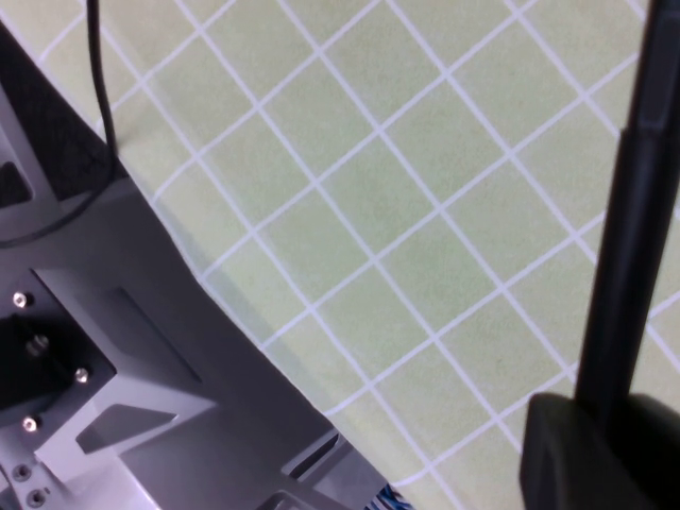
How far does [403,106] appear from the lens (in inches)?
11.16

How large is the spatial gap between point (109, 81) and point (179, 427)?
266 millimetres

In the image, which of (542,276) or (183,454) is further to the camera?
(183,454)

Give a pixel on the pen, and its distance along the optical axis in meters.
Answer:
[638, 213], 0.088 meters

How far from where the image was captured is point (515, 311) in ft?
0.937

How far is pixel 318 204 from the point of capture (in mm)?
293

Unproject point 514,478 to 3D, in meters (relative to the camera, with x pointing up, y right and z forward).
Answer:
(-0.098, 0.083, 0.292)

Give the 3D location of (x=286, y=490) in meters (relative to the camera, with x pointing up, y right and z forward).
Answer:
(-0.178, -0.035, 0.501)

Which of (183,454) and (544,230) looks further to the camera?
(183,454)

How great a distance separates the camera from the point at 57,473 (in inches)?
15.25

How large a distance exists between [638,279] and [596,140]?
20.4 centimetres

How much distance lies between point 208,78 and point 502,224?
0.148 metres

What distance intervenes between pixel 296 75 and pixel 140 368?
183mm

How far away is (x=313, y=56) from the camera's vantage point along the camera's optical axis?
0.286 meters

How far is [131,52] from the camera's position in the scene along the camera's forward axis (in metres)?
0.297

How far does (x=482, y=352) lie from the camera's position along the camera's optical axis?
28.9 centimetres

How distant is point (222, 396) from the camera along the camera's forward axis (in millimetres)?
522
